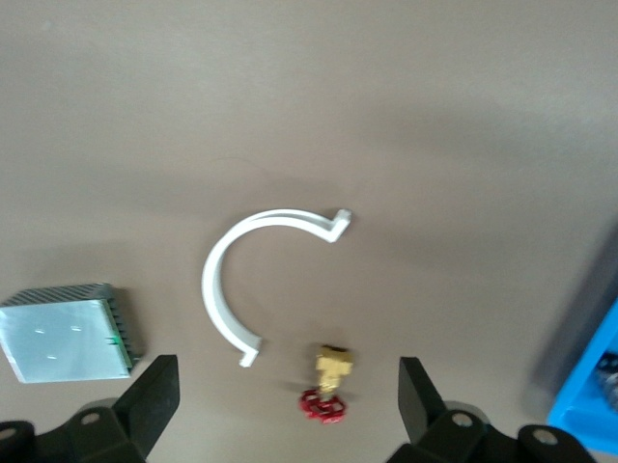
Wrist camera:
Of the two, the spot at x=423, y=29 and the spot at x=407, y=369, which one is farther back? The farther one is the spot at x=423, y=29.
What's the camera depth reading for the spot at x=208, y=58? Estimated at 0.314m.
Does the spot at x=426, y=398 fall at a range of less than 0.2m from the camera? Yep
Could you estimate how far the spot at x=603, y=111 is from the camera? 0.307m from the camera.
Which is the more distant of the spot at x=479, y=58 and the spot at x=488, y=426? That would be the spot at x=479, y=58.
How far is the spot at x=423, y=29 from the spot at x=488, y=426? They're about 0.292m apart.
